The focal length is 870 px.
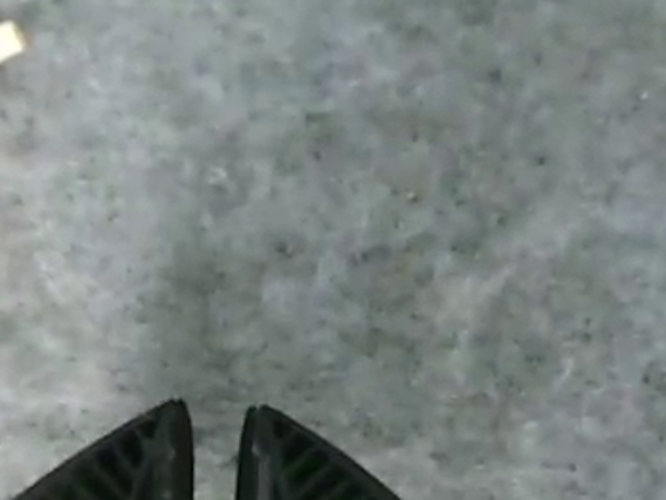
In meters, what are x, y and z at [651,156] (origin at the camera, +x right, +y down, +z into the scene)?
(0.042, -0.012, 0.123)

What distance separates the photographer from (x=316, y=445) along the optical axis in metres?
0.112

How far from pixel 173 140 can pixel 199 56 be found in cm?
1.2

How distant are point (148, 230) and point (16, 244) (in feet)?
0.061

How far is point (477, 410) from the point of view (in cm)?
12.9

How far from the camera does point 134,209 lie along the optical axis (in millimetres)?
118

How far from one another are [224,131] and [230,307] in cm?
2.5

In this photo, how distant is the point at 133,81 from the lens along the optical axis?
114 mm

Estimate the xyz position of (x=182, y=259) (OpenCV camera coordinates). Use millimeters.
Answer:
(-21, 1, 120)

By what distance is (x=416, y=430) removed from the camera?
0.128 m

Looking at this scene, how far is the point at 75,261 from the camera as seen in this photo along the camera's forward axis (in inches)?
4.66

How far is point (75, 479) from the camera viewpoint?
0.101 m

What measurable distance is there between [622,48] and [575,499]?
64 mm

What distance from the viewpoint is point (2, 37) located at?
0.110m

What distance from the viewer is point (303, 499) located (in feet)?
0.337

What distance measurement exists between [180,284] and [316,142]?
27mm

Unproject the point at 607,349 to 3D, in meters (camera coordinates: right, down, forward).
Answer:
(0.039, 0.014, 0.128)
